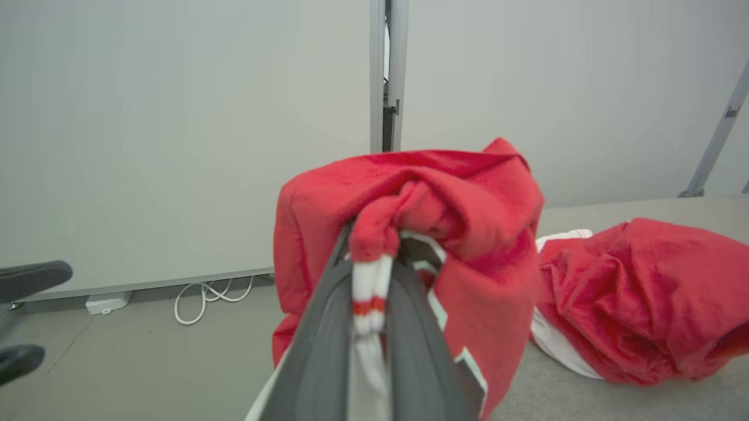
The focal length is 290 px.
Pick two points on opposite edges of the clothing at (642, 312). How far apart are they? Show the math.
True span ≈ 12.1 cm
Edge pixels: (642, 218), (642, 385)
Span in pixels = 385 − 218 = 167 px
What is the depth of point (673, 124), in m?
0.848
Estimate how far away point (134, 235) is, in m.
0.676
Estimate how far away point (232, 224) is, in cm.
71.4
